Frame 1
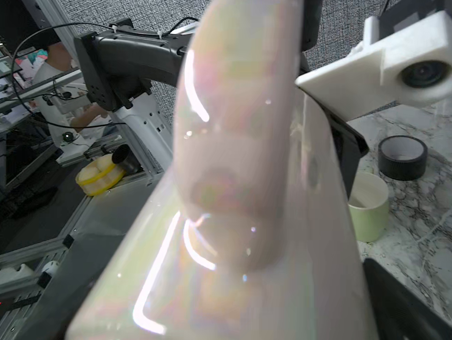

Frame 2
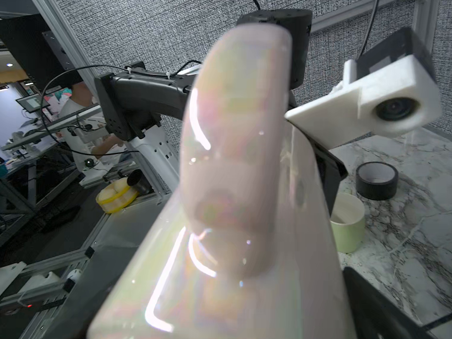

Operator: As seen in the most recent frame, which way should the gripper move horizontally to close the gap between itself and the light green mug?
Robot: right
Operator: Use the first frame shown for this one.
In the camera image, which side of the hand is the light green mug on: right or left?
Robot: right
